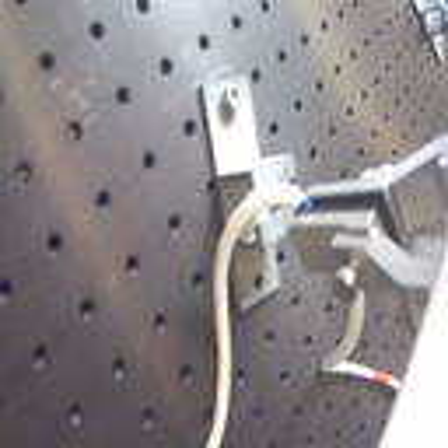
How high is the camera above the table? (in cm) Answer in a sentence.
The camera is 14.7 cm above the table.

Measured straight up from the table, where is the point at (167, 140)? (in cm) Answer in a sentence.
Measured up from the table, the point at (167, 140) is at 0.0 cm.

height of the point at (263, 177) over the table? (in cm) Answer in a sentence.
The point at (263, 177) is 2.8 cm above the table.

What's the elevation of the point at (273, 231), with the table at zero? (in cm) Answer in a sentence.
Measured up from the table, the point at (273, 231) is at 2.8 cm.

